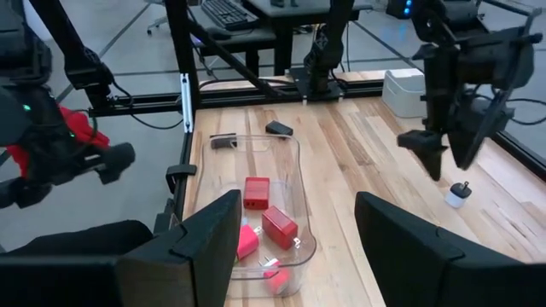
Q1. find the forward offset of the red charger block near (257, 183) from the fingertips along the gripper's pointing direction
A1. 37.1 centimetres along the approach axis.

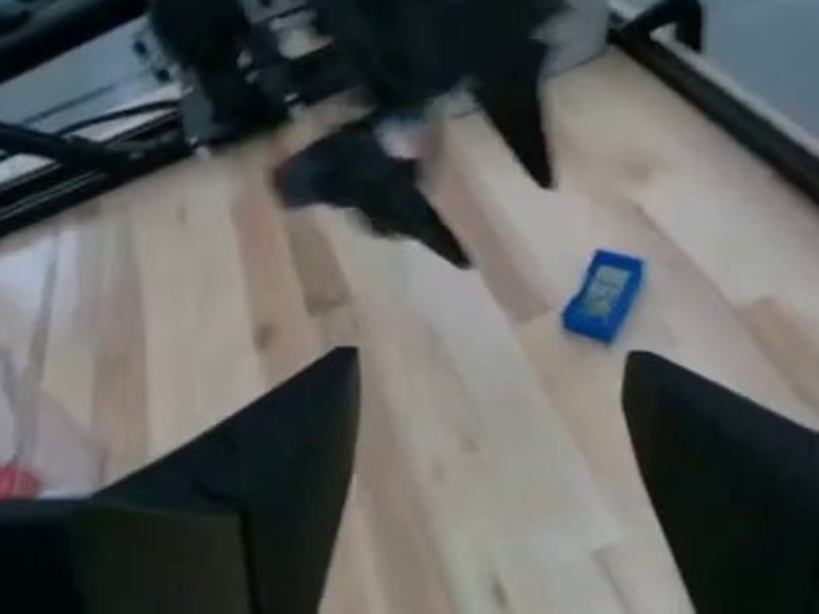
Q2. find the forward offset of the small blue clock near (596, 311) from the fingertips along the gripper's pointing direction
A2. 27.6 centimetres along the approach axis.

